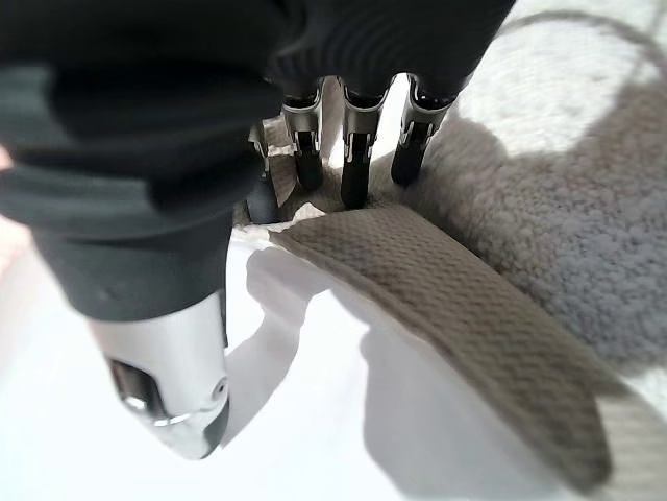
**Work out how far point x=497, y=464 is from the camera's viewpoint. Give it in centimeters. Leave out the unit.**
9.4

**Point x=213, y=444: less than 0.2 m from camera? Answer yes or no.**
yes

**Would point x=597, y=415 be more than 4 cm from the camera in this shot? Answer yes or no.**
yes

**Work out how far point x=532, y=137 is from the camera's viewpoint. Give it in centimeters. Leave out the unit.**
13.8

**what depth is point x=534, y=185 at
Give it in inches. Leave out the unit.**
5.1

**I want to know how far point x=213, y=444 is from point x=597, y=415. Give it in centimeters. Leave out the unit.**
10.4

